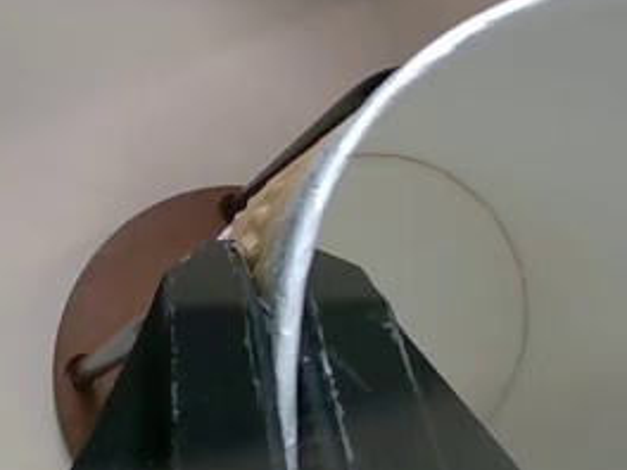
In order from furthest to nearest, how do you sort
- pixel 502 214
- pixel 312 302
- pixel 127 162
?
pixel 127 162 > pixel 502 214 > pixel 312 302

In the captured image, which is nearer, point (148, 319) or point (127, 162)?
point (148, 319)

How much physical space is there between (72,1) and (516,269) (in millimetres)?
177

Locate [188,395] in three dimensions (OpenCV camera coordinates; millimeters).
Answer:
(-9, 12, 68)

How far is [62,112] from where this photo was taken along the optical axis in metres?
0.268

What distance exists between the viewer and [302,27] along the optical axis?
0.995 ft

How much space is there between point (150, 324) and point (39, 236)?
0.193 meters

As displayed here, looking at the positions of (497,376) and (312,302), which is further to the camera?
(497,376)

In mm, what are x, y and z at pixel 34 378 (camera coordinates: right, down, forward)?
(-76, 39, 249)

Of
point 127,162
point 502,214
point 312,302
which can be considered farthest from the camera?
point 127,162

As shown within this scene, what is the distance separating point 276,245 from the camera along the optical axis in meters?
0.081

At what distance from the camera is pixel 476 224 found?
0.503 feet

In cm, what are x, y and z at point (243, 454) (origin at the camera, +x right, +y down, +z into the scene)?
(-0.5, 1.5, 6.5)

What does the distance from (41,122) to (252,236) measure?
7.53 inches

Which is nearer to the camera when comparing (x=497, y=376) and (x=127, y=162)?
(x=497, y=376)

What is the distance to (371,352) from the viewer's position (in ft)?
0.241

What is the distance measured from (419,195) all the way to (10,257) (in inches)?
5.74

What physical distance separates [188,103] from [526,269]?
6.00 inches

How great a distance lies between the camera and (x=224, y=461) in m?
0.064

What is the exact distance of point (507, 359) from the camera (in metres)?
0.162

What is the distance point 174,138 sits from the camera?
0.279 meters

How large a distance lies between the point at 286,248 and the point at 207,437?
0.020 meters

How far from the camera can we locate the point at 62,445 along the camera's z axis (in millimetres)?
248
